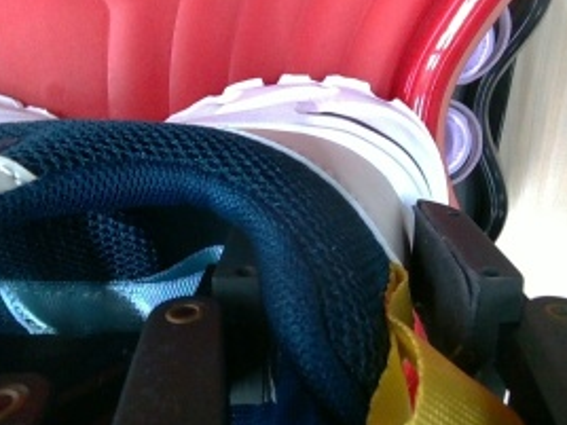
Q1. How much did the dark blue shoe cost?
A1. Can't tell from the photo

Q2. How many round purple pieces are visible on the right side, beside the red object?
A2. Two

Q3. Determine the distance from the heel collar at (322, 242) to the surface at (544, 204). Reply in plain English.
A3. Measured point to point, the heel collar at (322, 242) and the surface at (544, 204) are 41.1 centimetres apart.

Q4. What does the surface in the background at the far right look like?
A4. It is a pale, smooth-looking surface.

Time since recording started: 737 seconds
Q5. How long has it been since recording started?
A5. It has been 737 seconds since recording started.

